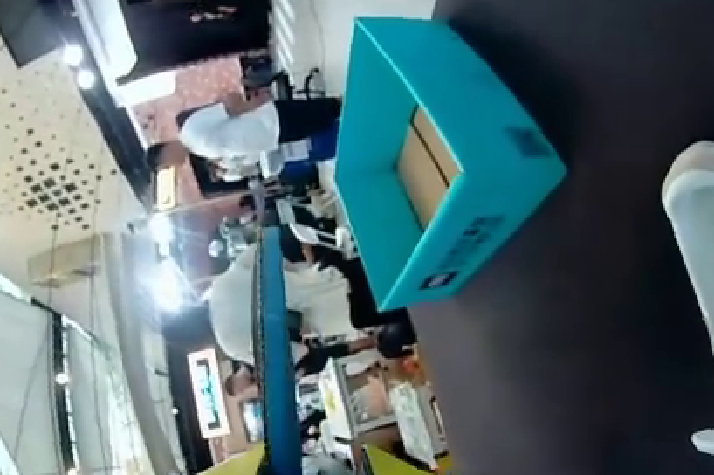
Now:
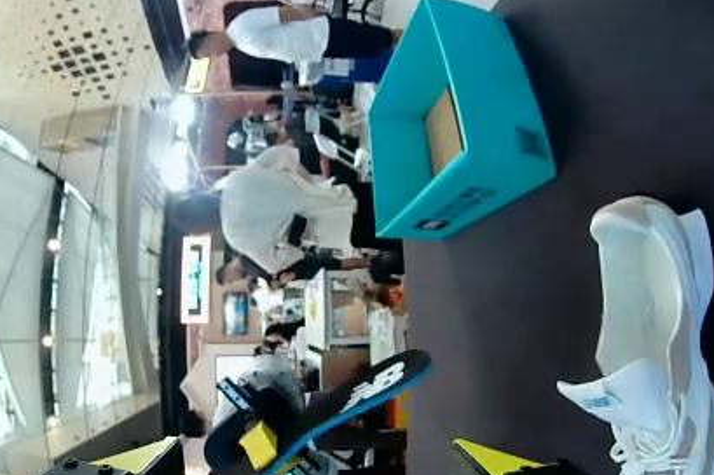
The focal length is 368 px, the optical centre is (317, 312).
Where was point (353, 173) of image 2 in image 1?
[338, 254]
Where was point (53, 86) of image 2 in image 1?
[32, 222]
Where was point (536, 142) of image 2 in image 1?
[534, 140]
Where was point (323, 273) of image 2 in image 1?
[332, 362]
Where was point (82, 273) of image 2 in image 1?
[95, 402]
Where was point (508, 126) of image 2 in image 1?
[497, 130]
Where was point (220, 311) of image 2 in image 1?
[240, 420]
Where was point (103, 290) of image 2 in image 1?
[120, 417]
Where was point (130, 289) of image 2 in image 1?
[145, 412]
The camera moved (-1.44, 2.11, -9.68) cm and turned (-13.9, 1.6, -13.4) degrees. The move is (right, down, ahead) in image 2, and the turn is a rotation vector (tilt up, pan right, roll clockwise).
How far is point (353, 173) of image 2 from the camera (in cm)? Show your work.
Match in image 1: (338, 254)
Lens distortion: too large to triangulate
Estimated depth ≈ 269.4 cm
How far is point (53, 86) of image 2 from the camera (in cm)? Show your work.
Match in image 1: (32, 222)
Lens distortion: too large to triangulate
Estimated depth ≈ 443.0 cm
